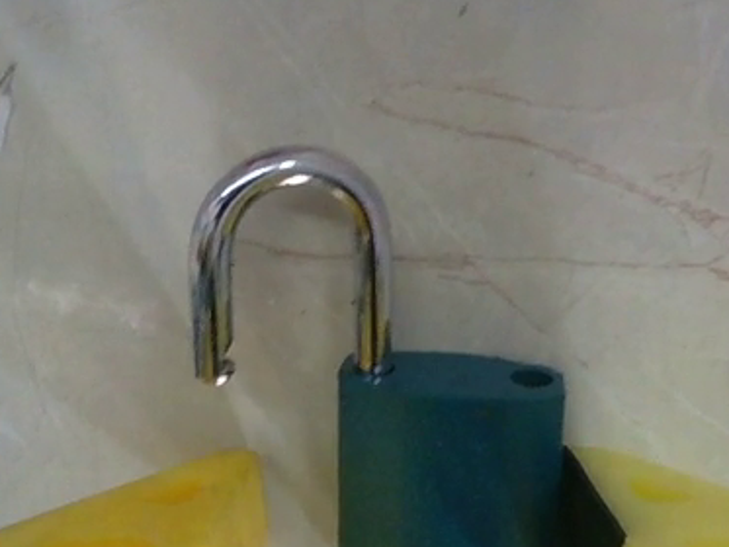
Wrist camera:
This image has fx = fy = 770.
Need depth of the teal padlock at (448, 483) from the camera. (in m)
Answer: It's roughly 0.084 metres from the lens.
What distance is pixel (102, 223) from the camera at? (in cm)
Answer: It's roughly 9.0 centimetres from the lens.
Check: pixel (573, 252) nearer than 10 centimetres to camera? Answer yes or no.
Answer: yes
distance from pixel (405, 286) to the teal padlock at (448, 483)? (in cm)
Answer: About 2.2 centimetres, straight-line.
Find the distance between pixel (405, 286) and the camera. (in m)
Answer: About 0.088 metres.
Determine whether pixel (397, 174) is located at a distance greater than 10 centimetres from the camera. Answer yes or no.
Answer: no
